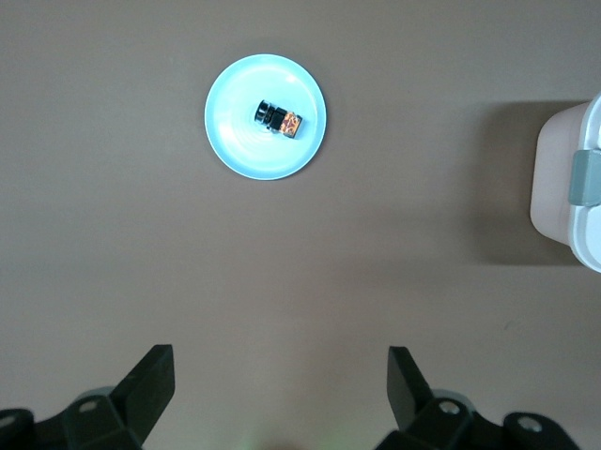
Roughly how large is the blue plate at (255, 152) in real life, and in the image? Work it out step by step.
Actual size ≈ 18.5 cm
Edges: (265, 54), (265, 179)
Size in the image = 179 - 54 = 125 px
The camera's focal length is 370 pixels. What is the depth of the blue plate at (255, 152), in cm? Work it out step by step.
Depth = focal length × actual size / size in the image = 370 × 18.5 / 125 = 54.8 cm
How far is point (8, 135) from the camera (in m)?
0.584
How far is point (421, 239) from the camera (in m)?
0.593
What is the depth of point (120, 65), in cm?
56.1
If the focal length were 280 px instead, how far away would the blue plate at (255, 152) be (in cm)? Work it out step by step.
Depth = focal length × actual size / size in the image = 280 × 18.5 / 125 = 41.4 cm
